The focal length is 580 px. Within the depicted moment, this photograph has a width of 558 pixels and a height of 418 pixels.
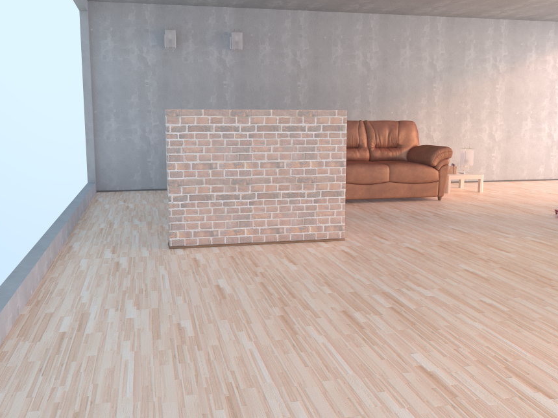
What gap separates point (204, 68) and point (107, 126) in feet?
4.96

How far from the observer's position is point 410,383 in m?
2.19

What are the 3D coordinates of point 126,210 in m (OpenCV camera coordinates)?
(-1.64, 0.02, 6.18)

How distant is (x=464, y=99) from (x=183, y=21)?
4.31 metres

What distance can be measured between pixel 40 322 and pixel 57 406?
916mm

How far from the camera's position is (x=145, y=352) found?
8.09ft

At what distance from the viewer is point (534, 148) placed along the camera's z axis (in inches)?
361

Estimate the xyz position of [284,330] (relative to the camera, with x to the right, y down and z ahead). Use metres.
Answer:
(0.03, 0.58, 2.73)

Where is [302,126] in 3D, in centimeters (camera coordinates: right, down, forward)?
(19, -64, 450)

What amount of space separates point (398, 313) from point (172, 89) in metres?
5.64

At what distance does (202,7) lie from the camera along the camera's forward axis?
7678 mm

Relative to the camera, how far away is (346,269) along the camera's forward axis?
3.83 metres

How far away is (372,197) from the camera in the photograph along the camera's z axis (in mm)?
6782

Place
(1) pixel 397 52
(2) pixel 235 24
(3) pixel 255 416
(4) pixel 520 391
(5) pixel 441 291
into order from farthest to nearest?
(1) pixel 397 52 → (2) pixel 235 24 → (5) pixel 441 291 → (4) pixel 520 391 → (3) pixel 255 416

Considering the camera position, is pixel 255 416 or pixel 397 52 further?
pixel 397 52

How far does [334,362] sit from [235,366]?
0.41 metres

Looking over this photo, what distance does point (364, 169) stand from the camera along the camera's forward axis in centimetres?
670

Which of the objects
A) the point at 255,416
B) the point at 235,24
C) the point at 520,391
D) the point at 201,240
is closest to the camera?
the point at 255,416

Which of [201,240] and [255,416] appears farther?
[201,240]

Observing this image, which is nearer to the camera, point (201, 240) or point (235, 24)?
point (201, 240)

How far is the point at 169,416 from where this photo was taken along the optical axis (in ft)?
6.38

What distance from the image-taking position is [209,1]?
737 cm

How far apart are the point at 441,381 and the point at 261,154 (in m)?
2.60
